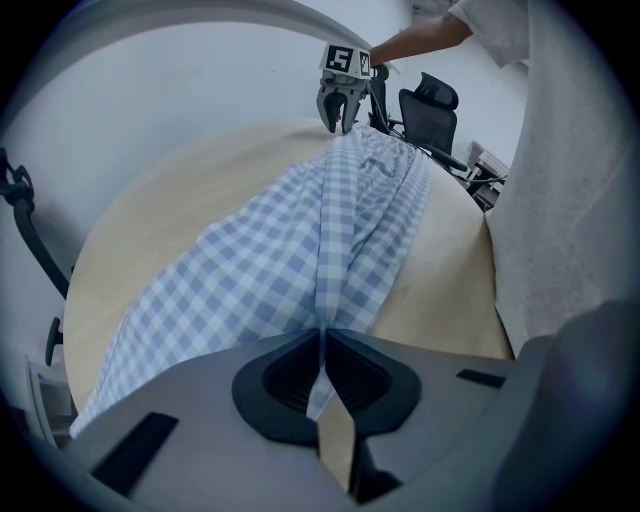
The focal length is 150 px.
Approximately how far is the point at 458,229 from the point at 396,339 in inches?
8.14

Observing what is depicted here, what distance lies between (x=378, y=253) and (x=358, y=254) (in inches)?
0.87

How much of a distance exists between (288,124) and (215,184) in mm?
374

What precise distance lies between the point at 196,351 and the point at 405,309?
18.2cm

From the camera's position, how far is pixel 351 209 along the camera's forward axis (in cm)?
16.8

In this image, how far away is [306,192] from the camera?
18.4cm

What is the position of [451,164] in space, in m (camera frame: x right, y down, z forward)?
(0.497, -0.344, 0.419)

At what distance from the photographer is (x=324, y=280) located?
12.6 cm

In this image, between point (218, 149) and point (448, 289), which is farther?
point (218, 149)

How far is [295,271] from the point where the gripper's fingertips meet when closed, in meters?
0.052

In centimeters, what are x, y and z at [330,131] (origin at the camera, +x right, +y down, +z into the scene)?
(2.4, -29.7, 30.6)

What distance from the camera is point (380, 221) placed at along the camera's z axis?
172mm

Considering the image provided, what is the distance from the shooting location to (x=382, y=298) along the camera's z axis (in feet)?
0.412

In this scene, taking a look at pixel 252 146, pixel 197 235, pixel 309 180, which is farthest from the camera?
pixel 252 146

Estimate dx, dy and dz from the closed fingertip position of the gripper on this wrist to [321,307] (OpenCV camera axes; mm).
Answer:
(-7, -8, 16)

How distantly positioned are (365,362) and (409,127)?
1.089 m

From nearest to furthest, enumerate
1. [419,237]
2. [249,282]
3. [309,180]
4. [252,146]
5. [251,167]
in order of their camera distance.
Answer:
1. [249,282]
2. [419,237]
3. [309,180]
4. [251,167]
5. [252,146]

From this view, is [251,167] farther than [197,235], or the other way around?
[251,167]

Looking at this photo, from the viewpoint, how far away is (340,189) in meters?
0.185

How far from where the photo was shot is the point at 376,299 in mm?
124

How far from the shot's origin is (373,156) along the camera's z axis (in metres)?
0.265

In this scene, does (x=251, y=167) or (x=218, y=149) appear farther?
(x=218, y=149)

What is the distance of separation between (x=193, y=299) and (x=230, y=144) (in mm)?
388

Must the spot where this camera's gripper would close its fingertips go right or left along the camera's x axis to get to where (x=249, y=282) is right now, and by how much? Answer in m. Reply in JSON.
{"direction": "left", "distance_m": 0.069}

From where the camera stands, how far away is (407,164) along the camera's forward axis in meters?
0.276

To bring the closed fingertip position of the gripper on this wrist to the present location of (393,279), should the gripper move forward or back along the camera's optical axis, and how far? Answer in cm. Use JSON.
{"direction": "forward", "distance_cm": 2.7}

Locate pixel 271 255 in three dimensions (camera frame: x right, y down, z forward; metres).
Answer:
(-0.046, 0.001, 0.137)
